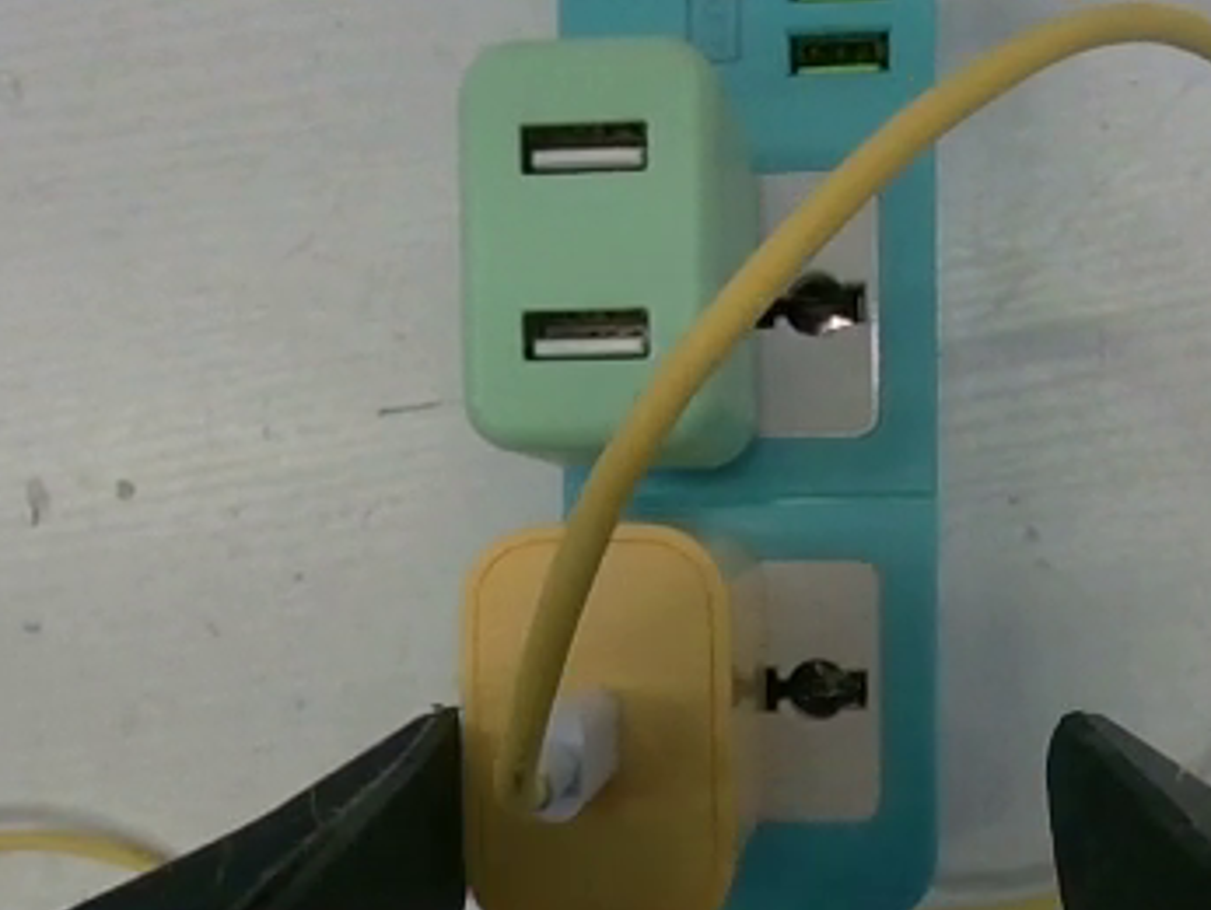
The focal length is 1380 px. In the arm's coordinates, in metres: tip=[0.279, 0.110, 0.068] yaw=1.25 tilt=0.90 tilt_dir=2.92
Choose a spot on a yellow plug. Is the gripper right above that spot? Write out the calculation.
Yellow plug: pixel (642, 862)
Spot straight below the gripper: (760, 751)
Gap right in the image ≈ -0.010 m
Gap up in the image ≈ -0.009 m
Image right, in the arm's axes = (cos(yaw), sin(yaw)) = (cos(1.25), sin(1.25)) = (0.315, 0.949)
Image up, in the arm's axes = (-sin(yaw), cos(yaw)) = (-0.949, 0.315)
Move = gap right × image right + gap up × image up = -0.010 × (0.315, 0.949) + (-0.009) × (-0.949, 0.315) = (0.005, -0.012) m
Goal = tip + move = (0.279, 0.110) + (0.005, -0.012) = (0.284, 0.098) m
Distance to move = √(0.005² + (-0.012)²) = 0.013 m
Lined up (within 0.02 m)? 0.013 < 0.02, so yes
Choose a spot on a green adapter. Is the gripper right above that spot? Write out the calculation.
Green adapter: pixel (610, 204)
Spot straight below the gripper: (760, 751)
Gap right in the image ≈ -0.014 m
Gap up in the image ≈ 0.057 m
Image right, in the arm's axes = (cos(yaw), sin(yaw)) = (cos(1.25), sin(1.25)) = (0.315, 0.949)
Image up, in the arm's axes = (-sin(yaw), cos(yaw)) = (-0.949, 0.315)
Move = gap right × image right + gap up × image up = -0.014 × (0.315, 0.949) + 0.057 × (-0.949, 0.315) = (-0.059, 0.005) m
Goal = tip + move = (0.279, 0.110) + (-0.059, 0.005) = (0.220, 0.115) m
Distance to move = √((-0.059)² + 0.005²) = 0.059 m
Lined up (within 0.02 m)? 0.059 ≥ 0.02, so no
